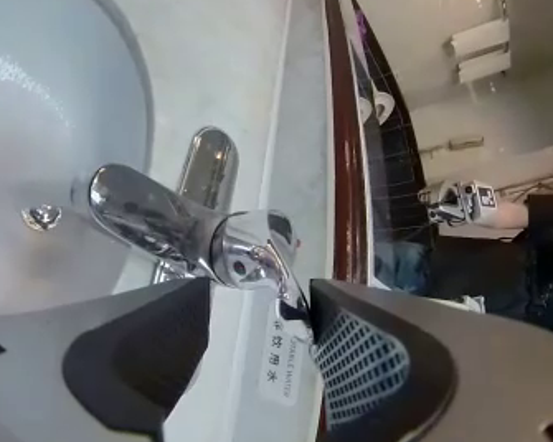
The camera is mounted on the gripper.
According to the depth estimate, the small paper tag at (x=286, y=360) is 23.6cm from the camera.
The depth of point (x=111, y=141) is 17.7cm.
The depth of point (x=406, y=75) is 127.0cm.
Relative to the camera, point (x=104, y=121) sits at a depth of 17.1cm.
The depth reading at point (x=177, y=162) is 22.7cm.
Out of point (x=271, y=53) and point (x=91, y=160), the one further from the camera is point (x=271, y=53).
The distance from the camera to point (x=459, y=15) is 81.3cm.
